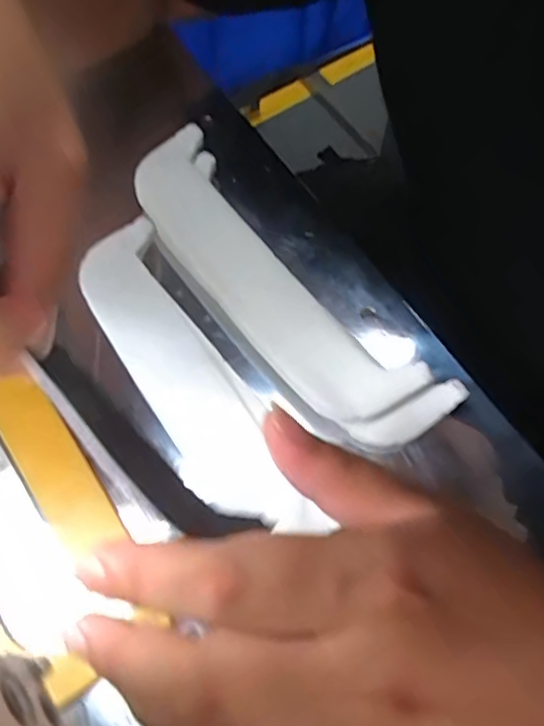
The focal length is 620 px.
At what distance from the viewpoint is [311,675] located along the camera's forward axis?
154 mm

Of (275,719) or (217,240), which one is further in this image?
(217,240)

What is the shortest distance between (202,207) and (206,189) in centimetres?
1.1

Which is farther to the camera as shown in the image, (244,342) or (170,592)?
(244,342)

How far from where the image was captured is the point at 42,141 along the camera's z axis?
18.8 cm

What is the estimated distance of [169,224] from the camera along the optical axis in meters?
0.351

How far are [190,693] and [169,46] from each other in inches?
15.29

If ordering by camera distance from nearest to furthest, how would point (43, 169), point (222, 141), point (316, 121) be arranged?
point (43, 169), point (222, 141), point (316, 121)

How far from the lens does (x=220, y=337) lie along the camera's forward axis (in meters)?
0.329

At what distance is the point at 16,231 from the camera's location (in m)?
0.196

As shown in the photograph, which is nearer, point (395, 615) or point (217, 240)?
point (395, 615)

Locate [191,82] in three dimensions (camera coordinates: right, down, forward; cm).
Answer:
(-5.5, -19.0, 42.4)

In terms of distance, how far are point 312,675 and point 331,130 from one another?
93.5 centimetres

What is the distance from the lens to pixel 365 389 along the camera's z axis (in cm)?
29.7

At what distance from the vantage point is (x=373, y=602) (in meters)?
0.155

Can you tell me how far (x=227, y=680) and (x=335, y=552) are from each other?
42 mm

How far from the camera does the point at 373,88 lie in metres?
0.975

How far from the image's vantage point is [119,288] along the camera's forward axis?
33.2 centimetres

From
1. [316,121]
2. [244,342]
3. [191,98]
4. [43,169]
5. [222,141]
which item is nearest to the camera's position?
[43,169]

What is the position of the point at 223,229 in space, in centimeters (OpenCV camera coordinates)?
(-2.8, -7.5, 35.2)

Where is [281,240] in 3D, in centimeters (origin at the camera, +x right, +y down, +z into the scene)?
(0.5, -6.9, 34.9)

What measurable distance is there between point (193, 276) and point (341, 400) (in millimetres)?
110

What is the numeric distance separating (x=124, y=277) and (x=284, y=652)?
230 mm
